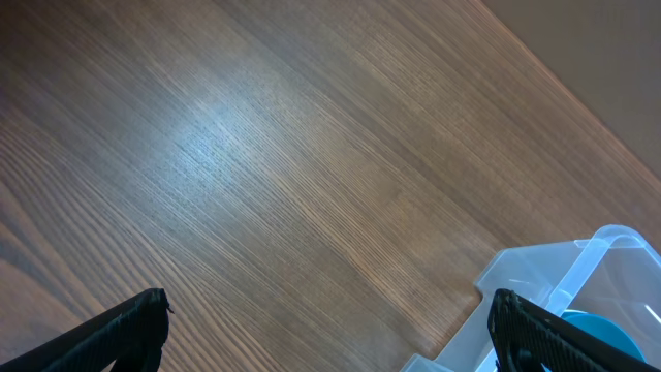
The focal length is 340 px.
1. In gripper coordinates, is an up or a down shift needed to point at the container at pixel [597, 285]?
down
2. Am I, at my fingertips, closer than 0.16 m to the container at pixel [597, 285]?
nope
